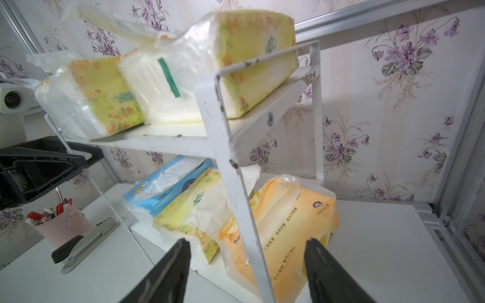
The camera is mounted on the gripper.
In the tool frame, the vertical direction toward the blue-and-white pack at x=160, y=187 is down.
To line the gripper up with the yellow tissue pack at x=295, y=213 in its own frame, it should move 6 centimeters to the right and 7 centimeters down.
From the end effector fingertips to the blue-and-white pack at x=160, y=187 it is 22 centimeters.
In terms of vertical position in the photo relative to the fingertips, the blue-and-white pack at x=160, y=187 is further up.
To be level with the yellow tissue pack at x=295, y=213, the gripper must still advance 9 centimeters.
